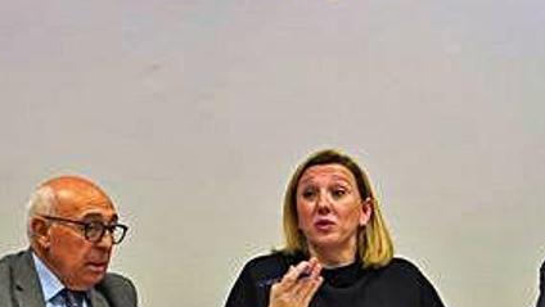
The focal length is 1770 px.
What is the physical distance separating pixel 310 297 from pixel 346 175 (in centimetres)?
36

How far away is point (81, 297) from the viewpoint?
4.77 m

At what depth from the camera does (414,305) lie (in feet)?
15.9

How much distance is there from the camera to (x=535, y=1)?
629cm

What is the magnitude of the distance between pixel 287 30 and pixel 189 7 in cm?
35

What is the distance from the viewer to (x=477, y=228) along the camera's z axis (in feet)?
20.2

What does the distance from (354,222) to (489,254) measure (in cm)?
141

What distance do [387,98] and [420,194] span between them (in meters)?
0.35

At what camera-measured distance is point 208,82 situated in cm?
600

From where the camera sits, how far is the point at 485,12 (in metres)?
6.24

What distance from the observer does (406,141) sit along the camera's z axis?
6136 millimetres

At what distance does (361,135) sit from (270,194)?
1.29 ft

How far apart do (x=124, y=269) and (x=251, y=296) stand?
3.82 ft

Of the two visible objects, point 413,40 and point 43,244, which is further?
point 413,40

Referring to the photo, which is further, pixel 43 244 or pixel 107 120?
pixel 107 120

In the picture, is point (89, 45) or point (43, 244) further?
point (89, 45)

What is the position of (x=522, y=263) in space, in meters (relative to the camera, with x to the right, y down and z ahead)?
(0.87, 0.39, 6.19)

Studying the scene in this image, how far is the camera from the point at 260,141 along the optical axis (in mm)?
6013

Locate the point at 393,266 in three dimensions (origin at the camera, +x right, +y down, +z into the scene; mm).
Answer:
(339, 316, 4935)

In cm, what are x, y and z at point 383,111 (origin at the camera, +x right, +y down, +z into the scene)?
(38, -15, 613)

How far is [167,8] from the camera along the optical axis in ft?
19.6
